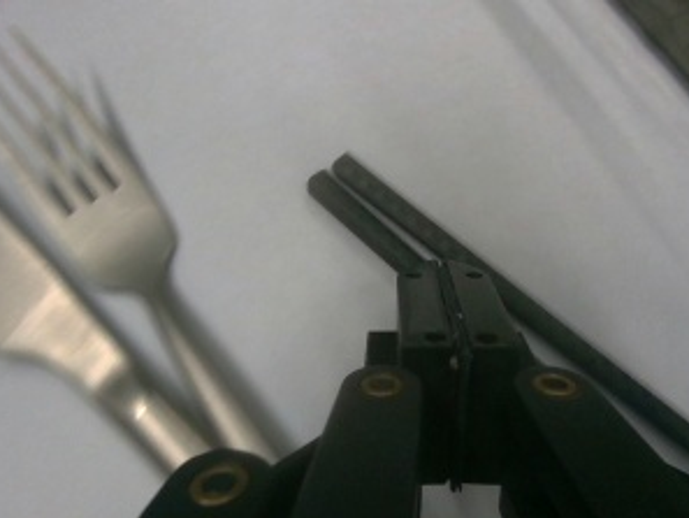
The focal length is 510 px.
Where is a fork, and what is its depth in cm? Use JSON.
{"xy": [77, 173], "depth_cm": 12.3}
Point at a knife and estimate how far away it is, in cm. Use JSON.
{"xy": [19, 307], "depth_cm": 10.8}
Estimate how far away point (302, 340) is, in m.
0.11
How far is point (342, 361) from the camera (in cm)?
11.0
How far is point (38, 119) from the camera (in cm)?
13.1
